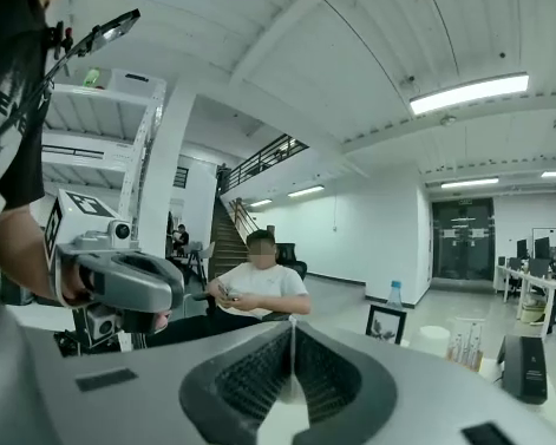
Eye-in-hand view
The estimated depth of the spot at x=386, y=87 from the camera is 5.1 feet.
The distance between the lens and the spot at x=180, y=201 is 22.1 feet.
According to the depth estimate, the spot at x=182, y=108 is 4.5 feet from the camera.
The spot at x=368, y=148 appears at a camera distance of 8.2 feet.
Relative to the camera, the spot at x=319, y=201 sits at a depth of 15.7 feet.
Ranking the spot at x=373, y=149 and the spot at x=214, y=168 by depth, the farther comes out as the spot at x=214, y=168.
